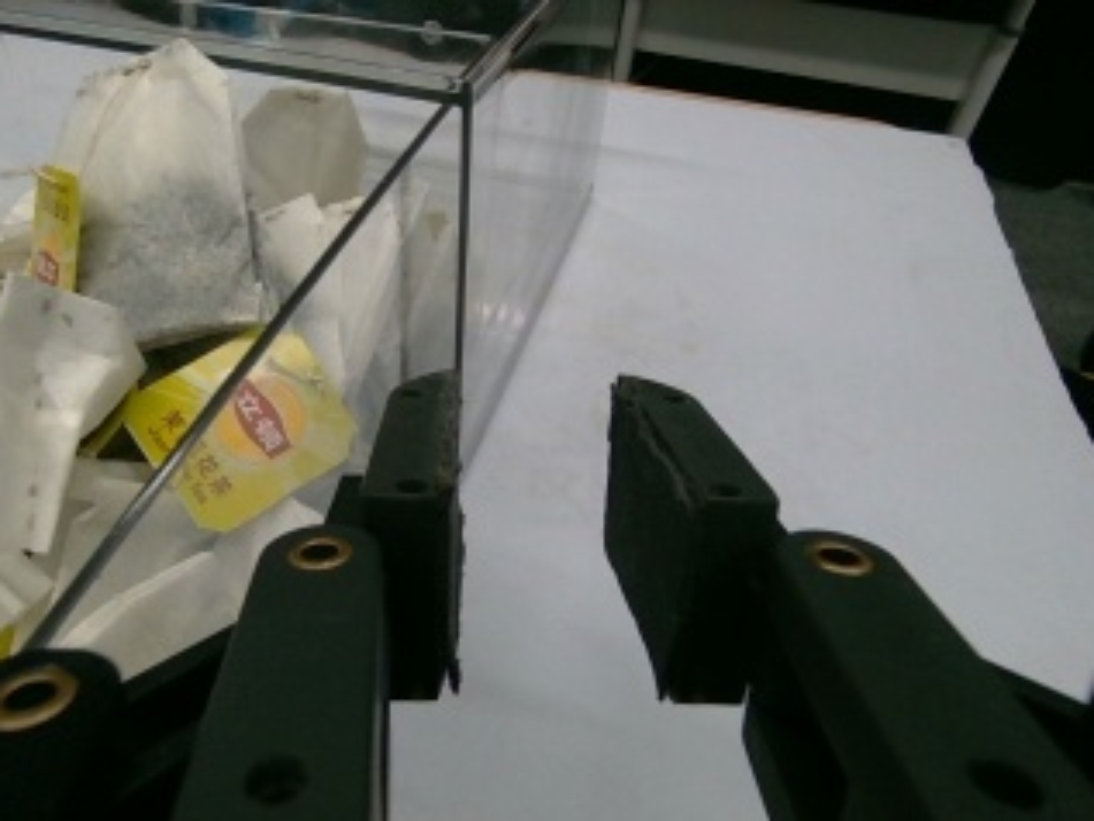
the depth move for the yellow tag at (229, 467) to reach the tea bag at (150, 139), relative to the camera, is farther
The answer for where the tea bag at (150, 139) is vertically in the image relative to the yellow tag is up.
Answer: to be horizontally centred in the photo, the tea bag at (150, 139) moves right.
